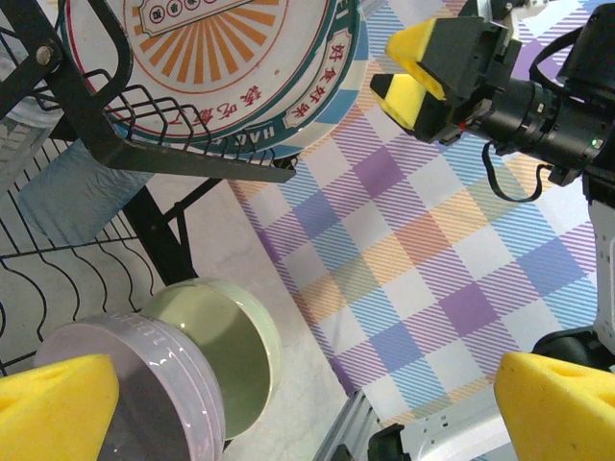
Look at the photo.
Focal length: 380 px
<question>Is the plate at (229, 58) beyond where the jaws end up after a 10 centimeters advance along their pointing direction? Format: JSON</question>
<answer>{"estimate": true}</answer>
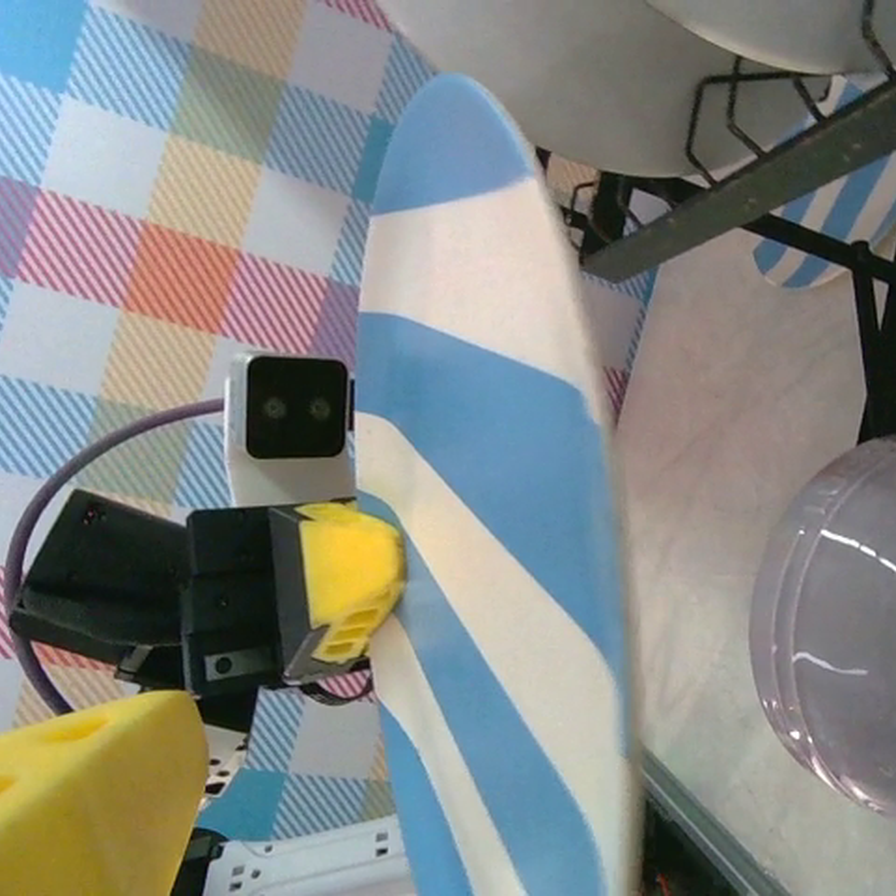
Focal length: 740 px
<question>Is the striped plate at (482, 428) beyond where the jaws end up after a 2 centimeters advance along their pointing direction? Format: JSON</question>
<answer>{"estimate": true}</answer>
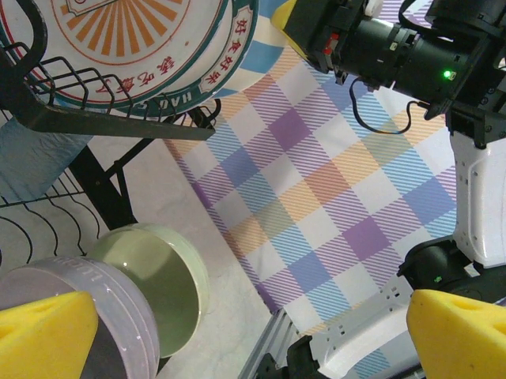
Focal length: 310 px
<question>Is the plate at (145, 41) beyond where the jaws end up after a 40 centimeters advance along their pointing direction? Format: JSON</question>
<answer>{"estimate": false}</answer>
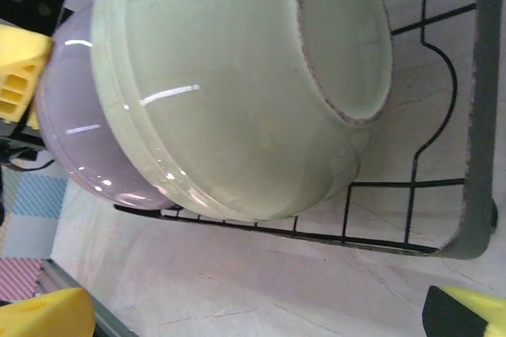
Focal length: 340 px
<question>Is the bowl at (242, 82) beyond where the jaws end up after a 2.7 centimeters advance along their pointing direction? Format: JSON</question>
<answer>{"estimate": true}</answer>
